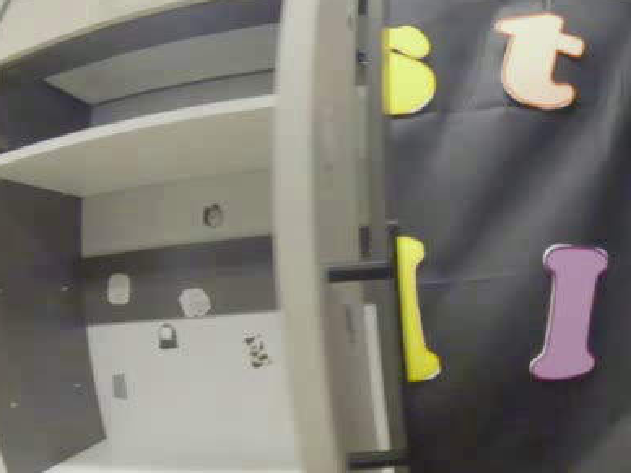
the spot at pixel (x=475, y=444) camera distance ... 0.887 meters.
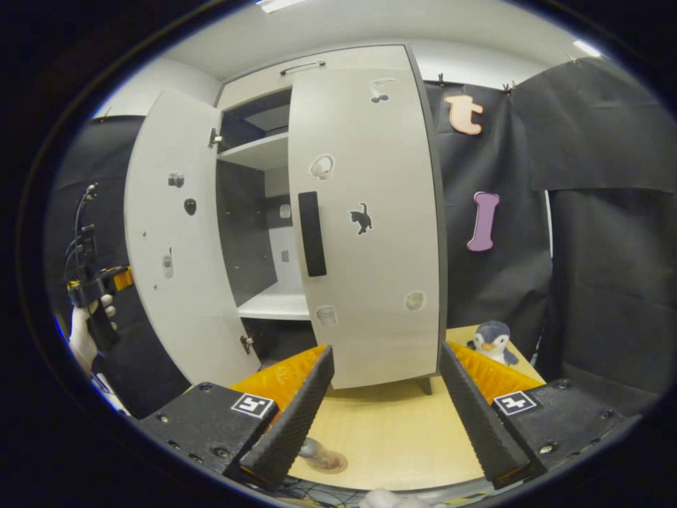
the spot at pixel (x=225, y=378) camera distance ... 0.401 meters.
